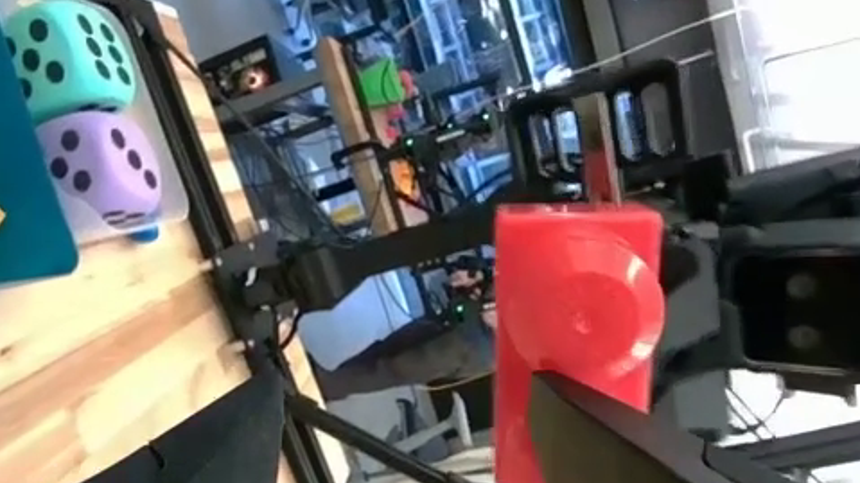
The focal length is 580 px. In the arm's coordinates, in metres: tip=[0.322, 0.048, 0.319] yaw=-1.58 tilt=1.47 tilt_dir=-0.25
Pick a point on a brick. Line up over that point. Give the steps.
Brick: at (573, 327)
Going straight down, the gripper lands at: (416, 397)
Offset right in the image ≈ -0.004 m
Offset up in the image ≈ 0.002 m
Image right, in the arm's axes = (cos(yaw), sin(yaw)) = (cos(-1.58), sin(-1.58)) = (-0.009, -1.000)
Image up, in the arm's axes = (-sin(yaw), cos(yaw)) = (1.000, -0.009)
Move = offset right * image right + offset up * image up = -0.004 * (-0.009, -1.000) + 0.002 * (1.000, -0.009) = (0.002, 0.004) m
New position = tip + move = (0.322, 0.048) + (0.002, 0.004) = (0.324, 0.052) m
Length of the move = sqrt(0.002^2 + 0.004^2) = 0.004 m
Lined up to begin with (within 0.02 m)? 0.004 < 0.02, so yes
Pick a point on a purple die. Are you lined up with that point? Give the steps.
Purple die: at (101, 162)
Going straight down, the gripper lands at: (416, 397)
Offset right in the image ≈ 0.004 m
Offset up in the image ≈ 0.347 m
Image right, in the arm's axes = (cos(yaw), sin(yaw)) = (cos(-1.58), sin(-1.58)) = (-0.009, -1.000)
Image up, in the arm's axes = (-sin(yaw), cos(yaw)) = (1.000, -0.009)
Move = offset right * image right + offset up * image up = 0.004 * (-0.009, -1.000) + 0.347 * (1.000, -0.009) = (0.347, -0.007) m
New position = tip + move = (0.322, 0.048) + (0.347, -0.007) = (0.669, 0.041) m
Length of the move = sqrt(0.347^2 + (-0.007)^2) = 0.347 m
Lined up (within 0.02 m)? 0.347 >= 0.02, so no
